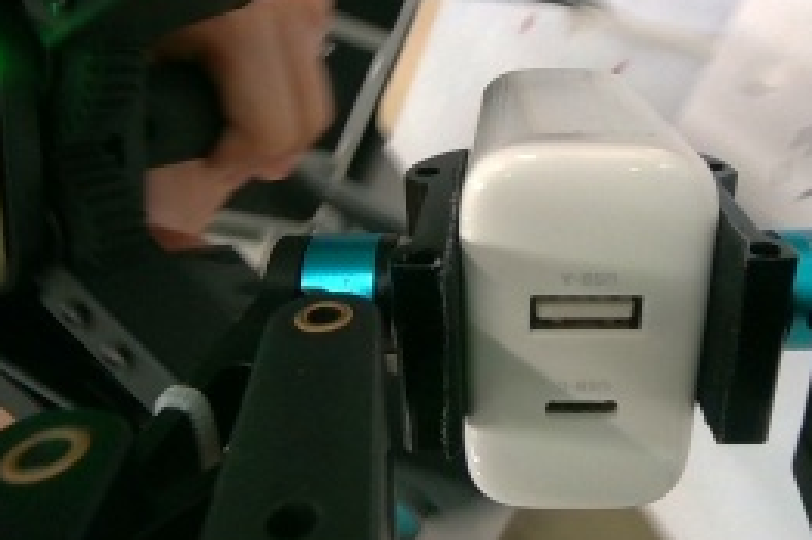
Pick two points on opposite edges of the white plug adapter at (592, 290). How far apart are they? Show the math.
Physical size ~ 3.1 cm
Endpoints: (466, 290), (705, 290)
Size in the image = 705 - 466 = 239 px
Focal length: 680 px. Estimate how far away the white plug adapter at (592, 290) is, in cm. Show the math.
Distance = focal length * physical size / size in the image = 680 * 3.1 / 239 = 8.8 cm
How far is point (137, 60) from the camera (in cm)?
12.9
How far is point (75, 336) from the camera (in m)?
0.131
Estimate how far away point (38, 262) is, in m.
0.126
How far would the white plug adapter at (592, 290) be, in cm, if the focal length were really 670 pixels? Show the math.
Distance = focal length * physical size / size in the image = 670 * 3.1 / 239 = 8.7 cm
